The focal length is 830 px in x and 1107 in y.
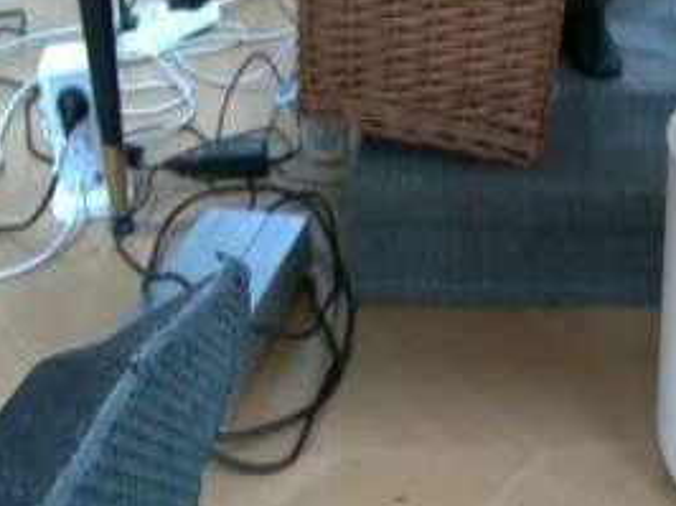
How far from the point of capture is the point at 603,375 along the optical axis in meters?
0.865

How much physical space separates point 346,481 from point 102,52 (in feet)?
1.719

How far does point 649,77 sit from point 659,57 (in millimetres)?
91

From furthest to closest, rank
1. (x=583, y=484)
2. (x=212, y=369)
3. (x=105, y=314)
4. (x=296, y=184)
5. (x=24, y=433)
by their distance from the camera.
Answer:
(x=296, y=184)
(x=105, y=314)
(x=583, y=484)
(x=212, y=369)
(x=24, y=433)

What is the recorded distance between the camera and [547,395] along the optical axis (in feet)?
2.791

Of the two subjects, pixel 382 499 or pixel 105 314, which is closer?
pixel 382 499

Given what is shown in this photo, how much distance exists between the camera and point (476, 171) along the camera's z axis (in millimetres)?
967

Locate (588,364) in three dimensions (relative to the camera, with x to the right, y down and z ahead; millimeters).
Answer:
(278, 93, 882)

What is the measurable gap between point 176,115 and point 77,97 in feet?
1.037

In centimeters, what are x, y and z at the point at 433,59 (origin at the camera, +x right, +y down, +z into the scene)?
(11.2, -16.6, 94.7)

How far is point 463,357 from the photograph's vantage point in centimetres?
91.4

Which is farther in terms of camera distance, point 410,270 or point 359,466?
point 410,270

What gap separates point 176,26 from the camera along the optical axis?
173.4 cm

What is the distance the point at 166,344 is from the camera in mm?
106

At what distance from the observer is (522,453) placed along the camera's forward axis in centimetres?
79.1

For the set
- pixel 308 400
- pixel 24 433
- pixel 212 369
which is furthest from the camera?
pixel 308 400

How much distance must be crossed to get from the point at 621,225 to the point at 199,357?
88.1 centimetres

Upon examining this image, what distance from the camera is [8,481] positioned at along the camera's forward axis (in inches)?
3.36

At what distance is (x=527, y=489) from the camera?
75.7cm

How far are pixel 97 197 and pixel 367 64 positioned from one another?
439mm

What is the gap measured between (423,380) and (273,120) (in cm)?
62.4

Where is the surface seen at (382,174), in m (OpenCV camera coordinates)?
(0.056, -0.069, 0.980)
